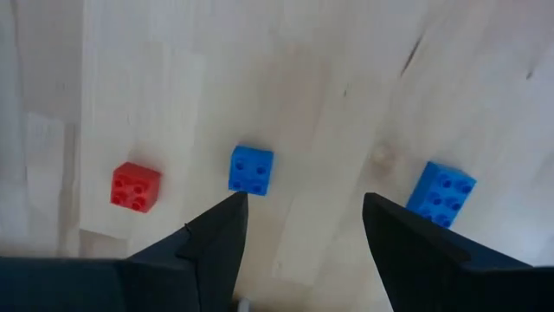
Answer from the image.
| depth to the surface at (x=164, y=297) | 4.9 cm |
| depth to the surface at (x=249, y=160) | 22.0 cm |
| depth to the surface at (x=148, y=237) | 26.9 cm |
| depth to the surface at (x=199, y=180) | 24.6 cm |
| depth to the surface at (x=489, y=211) | 24.9 cm |
| depth to the surface at (x=125, y=292) | 3.9 cm |
| range to the surface at (x=400, y=81) | 21.2 cm |
| straight-line distance the surface at (x=164, y=297) to the surface at (x=199, y=180) | 20.3 cm |
